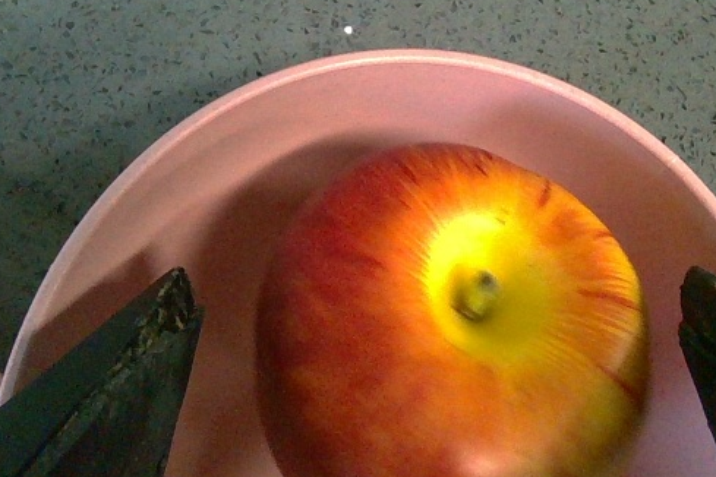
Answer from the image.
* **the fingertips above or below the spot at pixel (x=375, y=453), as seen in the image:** Above.
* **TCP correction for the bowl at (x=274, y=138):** Left: 2.9 cm, then up: 1.3 cm.
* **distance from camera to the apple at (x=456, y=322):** 8.8 cm.
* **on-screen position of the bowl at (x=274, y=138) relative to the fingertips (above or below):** Above.
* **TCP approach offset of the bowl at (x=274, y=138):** 2.7 cm.
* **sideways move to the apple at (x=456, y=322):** Right: 0.3 cm.
